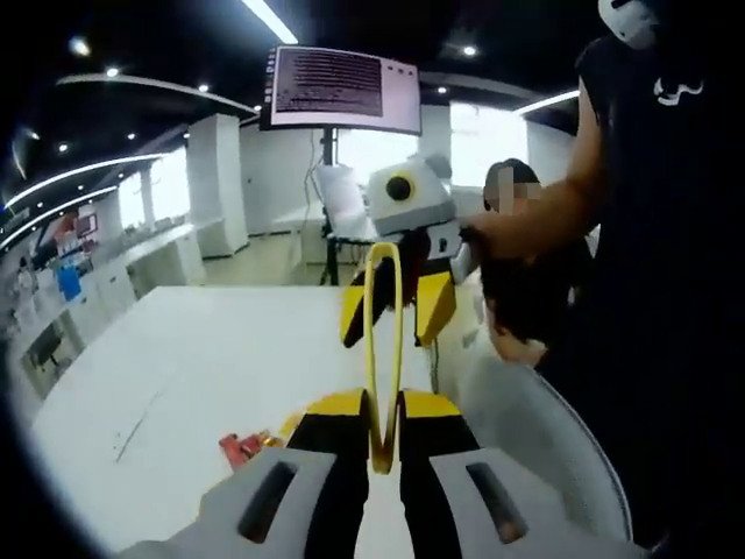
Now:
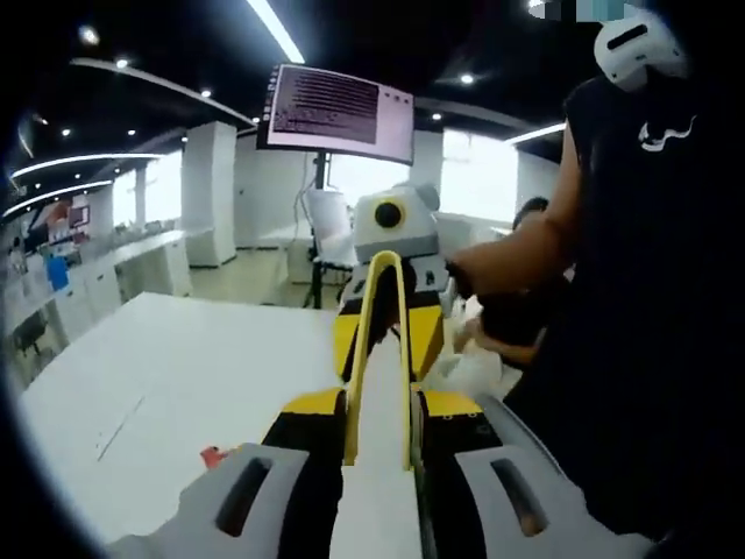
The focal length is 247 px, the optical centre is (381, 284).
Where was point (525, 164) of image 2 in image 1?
[534, 134]
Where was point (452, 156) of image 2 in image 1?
[460, 129]
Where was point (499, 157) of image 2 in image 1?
[508, 128]
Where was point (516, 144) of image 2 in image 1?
[524, 115]
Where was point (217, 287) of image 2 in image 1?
[231, 274]
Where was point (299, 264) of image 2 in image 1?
[313, 245]
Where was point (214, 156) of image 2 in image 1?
[218, 148]
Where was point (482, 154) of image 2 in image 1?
[490, 125]
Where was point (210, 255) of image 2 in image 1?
[222, 245]
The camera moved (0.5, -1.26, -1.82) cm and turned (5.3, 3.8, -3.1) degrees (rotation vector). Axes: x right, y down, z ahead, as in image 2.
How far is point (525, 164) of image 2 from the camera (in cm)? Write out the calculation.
Match in image 1: (534, 134)
Lens distortion: too large to triangulate
Depth by eye ≈ 402.7 cm
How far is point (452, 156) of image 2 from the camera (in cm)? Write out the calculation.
Match in image 1: (460, 129)
Lens distortion: too large to triangulate
Depth by eye ≈ 410.9 cm
